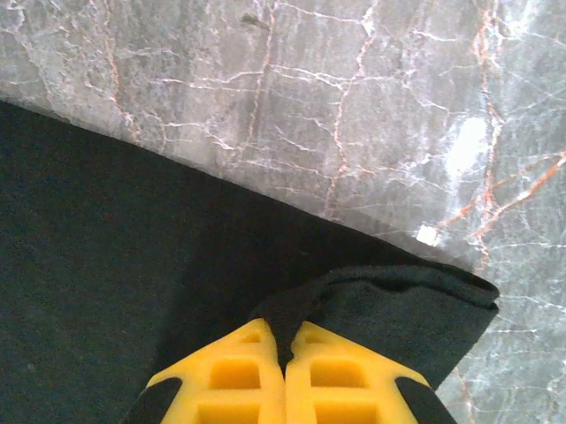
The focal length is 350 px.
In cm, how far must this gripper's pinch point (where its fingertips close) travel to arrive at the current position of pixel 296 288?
3.7

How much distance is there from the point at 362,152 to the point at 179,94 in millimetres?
68

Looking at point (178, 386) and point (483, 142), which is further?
point (483, 142)

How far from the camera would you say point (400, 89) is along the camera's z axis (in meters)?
0.120

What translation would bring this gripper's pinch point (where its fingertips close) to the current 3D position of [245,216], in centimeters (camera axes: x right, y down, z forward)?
(-1.6, -3.2, 3.6)

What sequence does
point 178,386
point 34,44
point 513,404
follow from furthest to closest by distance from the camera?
point 513,404
point 34,44
point 178,386

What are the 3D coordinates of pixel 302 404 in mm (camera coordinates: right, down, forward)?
(3, 32, 56)

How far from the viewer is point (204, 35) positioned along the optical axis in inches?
4.53

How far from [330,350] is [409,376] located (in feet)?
0.055

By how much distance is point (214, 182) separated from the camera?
0.126 m

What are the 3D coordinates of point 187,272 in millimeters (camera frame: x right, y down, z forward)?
(-39, 25, 135)

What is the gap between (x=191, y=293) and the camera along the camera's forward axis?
0.450 ft

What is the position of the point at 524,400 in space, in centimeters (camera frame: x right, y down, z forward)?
(10.6, 8.5, 15.3)

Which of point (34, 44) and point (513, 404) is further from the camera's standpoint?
point (513, 404)

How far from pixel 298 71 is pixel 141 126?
5.8 centimetres

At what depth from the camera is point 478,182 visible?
0.420 feet

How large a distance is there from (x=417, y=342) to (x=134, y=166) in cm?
12.8

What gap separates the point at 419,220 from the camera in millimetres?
131

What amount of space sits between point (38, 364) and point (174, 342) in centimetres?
6.0

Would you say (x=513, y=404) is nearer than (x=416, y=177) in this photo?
No

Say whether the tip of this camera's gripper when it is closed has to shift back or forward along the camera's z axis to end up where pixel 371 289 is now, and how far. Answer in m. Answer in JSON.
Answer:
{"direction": "forward", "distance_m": 0.037}

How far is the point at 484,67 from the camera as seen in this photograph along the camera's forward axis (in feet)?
0.387

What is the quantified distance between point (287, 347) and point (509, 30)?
0.407 feet

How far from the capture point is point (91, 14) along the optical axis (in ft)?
0.372

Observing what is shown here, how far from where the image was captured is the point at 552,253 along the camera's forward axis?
13.5 cm

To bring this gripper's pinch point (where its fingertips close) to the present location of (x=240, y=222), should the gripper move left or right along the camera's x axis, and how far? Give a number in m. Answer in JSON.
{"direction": "left", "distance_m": 0.018}

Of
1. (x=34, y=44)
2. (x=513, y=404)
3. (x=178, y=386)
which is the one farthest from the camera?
(x=513, y=404)
